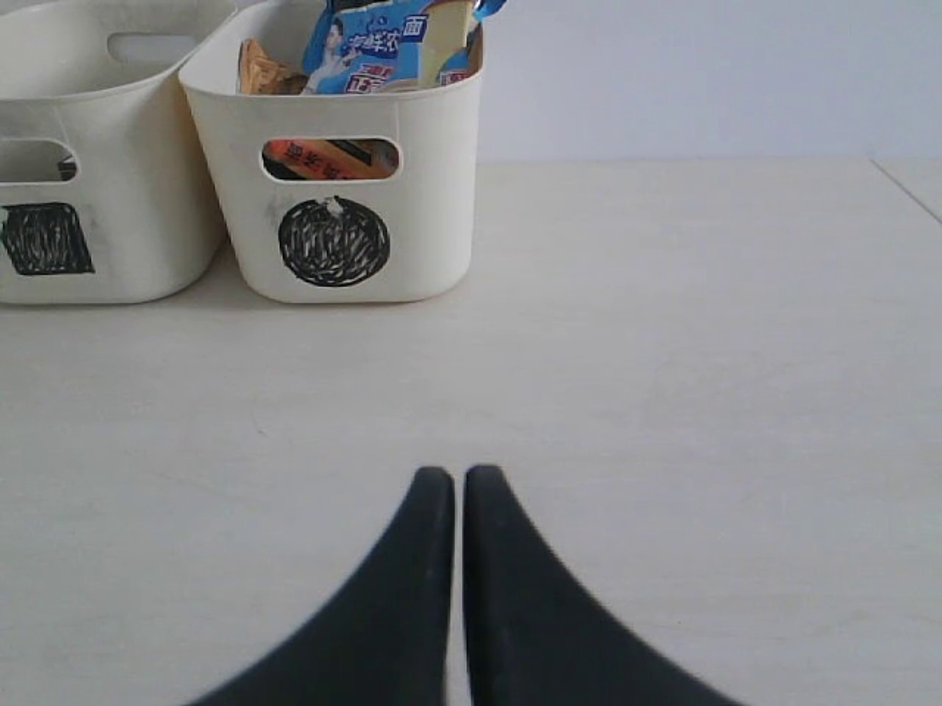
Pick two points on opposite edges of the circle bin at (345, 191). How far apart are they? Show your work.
True span: about 15.5 cm
Opposite edges: (206, 151), (476, 151)
Apparent span = 476 - 206 = 270 px
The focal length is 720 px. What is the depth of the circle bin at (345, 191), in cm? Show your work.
Depth = focal length * true span / apparent span = 720 * 15.5 / 270 = 41.3 cm
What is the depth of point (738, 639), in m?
0.285
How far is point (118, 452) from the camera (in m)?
0.372
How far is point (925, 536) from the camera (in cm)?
32.2
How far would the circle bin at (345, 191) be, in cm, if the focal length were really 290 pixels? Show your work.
Depth = focal length * true span / apparent span = 290 * 15.5 / 270 = 16.6 cm
